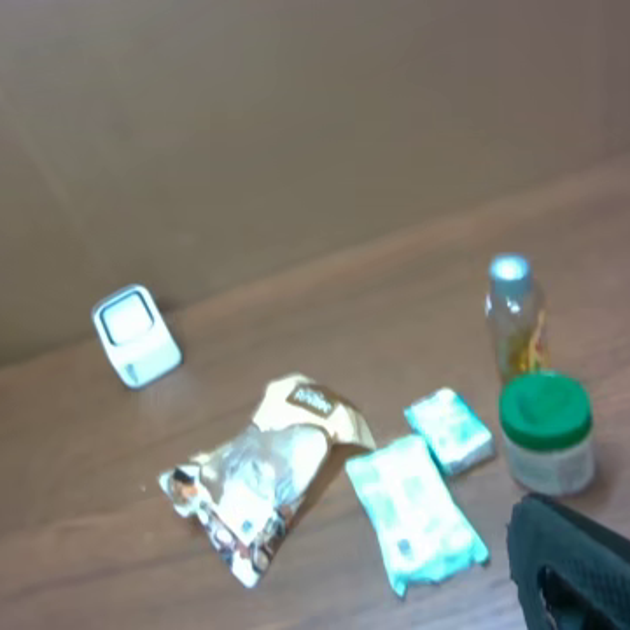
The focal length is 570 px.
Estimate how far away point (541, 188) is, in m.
0.807
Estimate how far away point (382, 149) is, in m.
0.790
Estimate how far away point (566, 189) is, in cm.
78.1
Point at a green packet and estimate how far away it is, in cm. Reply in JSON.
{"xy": [431, 545], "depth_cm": 45.6}
